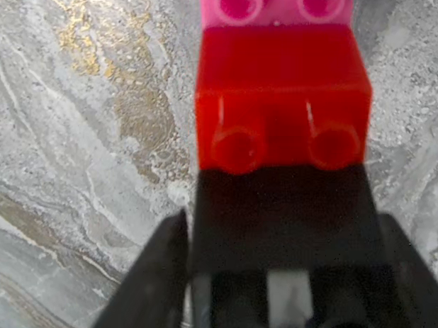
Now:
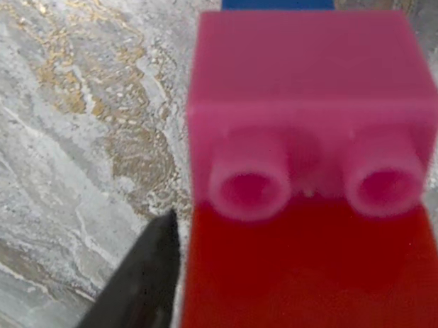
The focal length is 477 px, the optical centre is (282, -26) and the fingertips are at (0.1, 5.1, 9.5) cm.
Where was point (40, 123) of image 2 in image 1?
[59, 85]
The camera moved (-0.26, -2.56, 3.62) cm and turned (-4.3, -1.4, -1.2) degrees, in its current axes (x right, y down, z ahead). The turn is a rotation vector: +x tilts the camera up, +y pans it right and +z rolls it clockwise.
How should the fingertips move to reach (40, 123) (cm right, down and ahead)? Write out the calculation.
In image 1: (59, 85)
Lens distortion: small
Corrected for the turn = (59, 85) rotated by (4.3, 1.4, 1.2) degrees = (74, 42)
Parallax in y = 42 - 123 = -81 px
Pixels from centre = 42 - (-26) = 68 px
Depth = (focal length · move down - pixels from centre · move ahead) / parallax = (477 · (-2.56) - 68 · 3.62) / (-81) = (-1221.12 - 246.16) / (-81) = -1467.28 / (-81) = 18.1 cm
Right of the camera ≈ -9.2 cm
Down from the camera ≈ 5.3 cm
From the fingertips = (right, down, depth) - fingertips = (-9.2, 5.3, 18.1) - (0.1, 5.1, 9.5) = (-9.3, 0.2, 8.6) cm
Would the fingertips close on that exact spot? no
